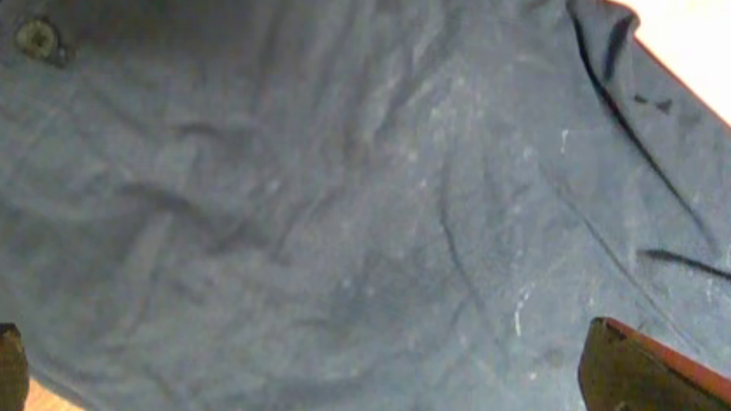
Work out how far the buttoned pocket @ [18, 42] is from the camera's viewpoint.
A: 8.6 inches
B: 17.1 inches
=> A
camera to the spot at [266, 247] distance pls
A: 2.9 inches
B: 9.8 inches
C: 5.3 inches
=> B
How far is the spot at [257, 44] from me, looking through this camera?
A: 9.5 inches
B: 27.9 inches
C: 16.3 inches
D: 47.8 inches
=> A
Tell me how far into the scene the spot at [700, 205] sits, measured from the camera.
A: 11.9 inches
B: 5.9 inches
=> A
Estimate how far from the lens the spot at [450, 274] is.
A: 2.3 inches
B: 10.6 inches
C: 5.0 inches
=> B
